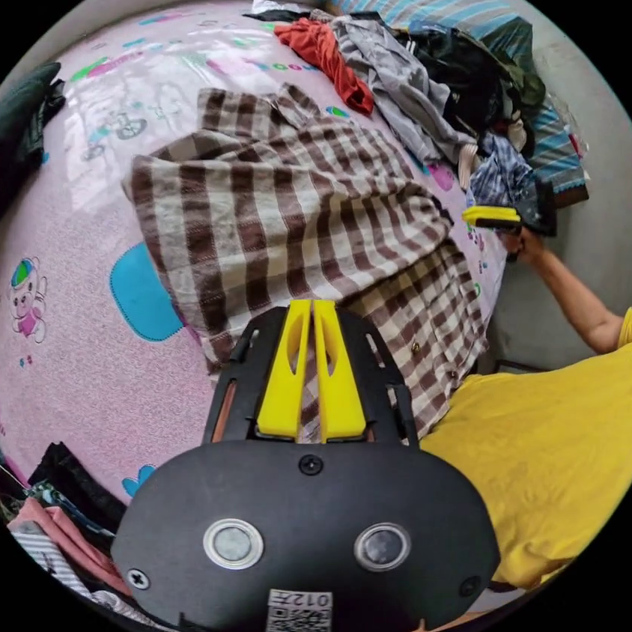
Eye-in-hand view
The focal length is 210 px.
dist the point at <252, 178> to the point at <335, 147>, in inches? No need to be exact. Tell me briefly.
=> The distance of the point at <252, 178> from the point at <335, 147> is about 8 inches.
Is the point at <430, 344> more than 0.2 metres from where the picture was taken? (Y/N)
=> Y
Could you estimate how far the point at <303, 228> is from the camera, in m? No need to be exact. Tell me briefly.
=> The estimated depth of the point at <303, 228> from the camera is 0.26 metres.
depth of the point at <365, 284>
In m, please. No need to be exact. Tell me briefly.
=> The point at <365, 284> has a depth from the camera of 0.30 metres.
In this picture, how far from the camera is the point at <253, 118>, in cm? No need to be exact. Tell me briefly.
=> Relative to the camera, the point at <253, 118> sits at a depth of 24 centimetres.
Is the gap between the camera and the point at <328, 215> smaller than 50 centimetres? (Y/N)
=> Y
